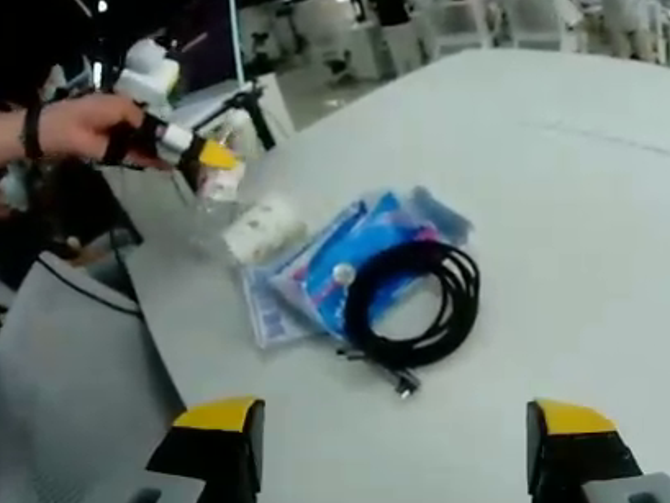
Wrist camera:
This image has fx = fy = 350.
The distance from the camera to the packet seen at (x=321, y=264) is 29.6cm.
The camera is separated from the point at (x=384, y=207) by 31.7cm.
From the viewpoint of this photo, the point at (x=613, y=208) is 26.2cm away.
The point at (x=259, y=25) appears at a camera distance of 411.5cm.
